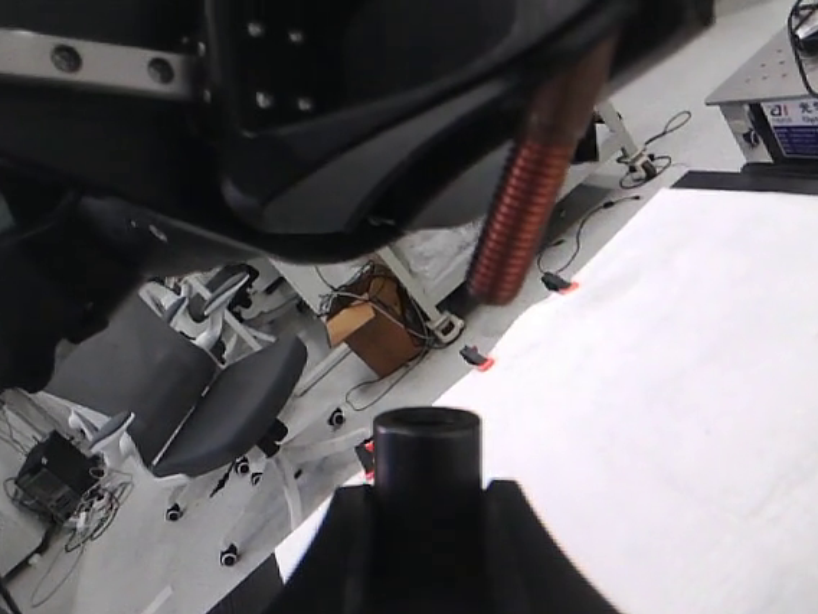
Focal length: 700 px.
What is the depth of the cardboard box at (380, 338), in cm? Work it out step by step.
True span ~ 36.6 cm
Endpoints: (348, 287), (399, 367)
Span in the image = sqrt((399 - 348)**2 + (367 - 287)**2) = 95 px
Distance from the camera = focal length * true span / span in the image = 700 * 36.6 / 95 = 269.7 cm
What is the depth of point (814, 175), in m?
0.68
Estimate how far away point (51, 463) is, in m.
3.54
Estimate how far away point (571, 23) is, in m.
0.09
